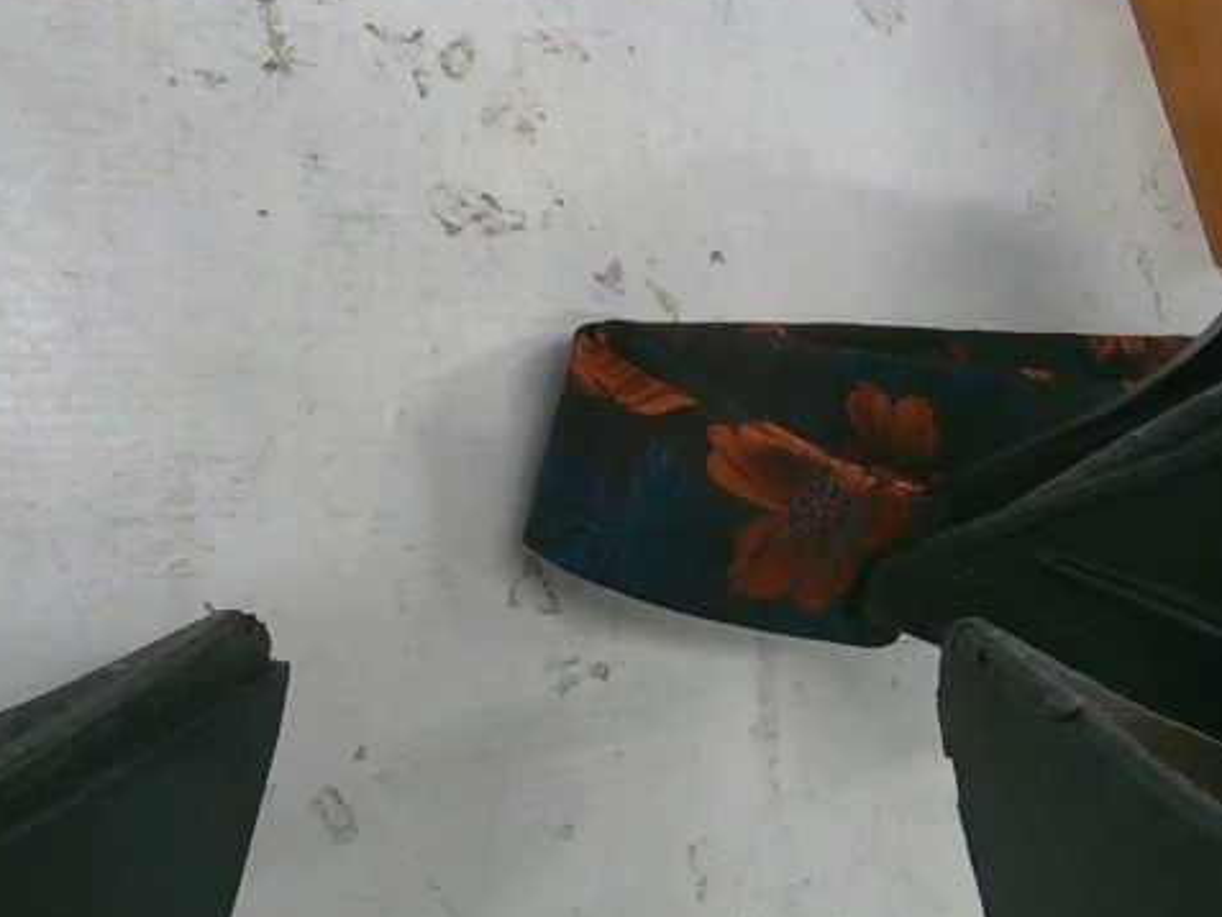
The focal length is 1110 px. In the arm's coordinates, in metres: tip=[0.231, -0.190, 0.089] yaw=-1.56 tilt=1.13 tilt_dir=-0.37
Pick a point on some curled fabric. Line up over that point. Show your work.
Curled fabric: pixel (762, 446)
Going straight down, the gripper lands at: (360, 634)
Gap right in the image: about 0.063 m
Gap up in the image: about 0.037 m
Image right, in the arm's axes = (cos(yaw), sin(yaw)) = (cos(-1.56), sin(-1.56)) = (0.011, -1.000)
Image up, in the arm's axes = (-sin(yaw), cos(yaw)) = (1.000, 0.011)
Move = gap right * image right + gap up * image up = 0.063 * (0.011, -1.000) + 0.037 * (1.000, 0.011) = (0.038, -0.063) m
Goal = tip + move = (0.231, -0.190) + (0.038, -0.063) = (0.269, -0.253) m
Distance to move = sqrt(0.038^2 + (-0.063)^2) = 0.074 m
Lined up before the move (within 0.02 m)? 0.074 >= 0.02, so no
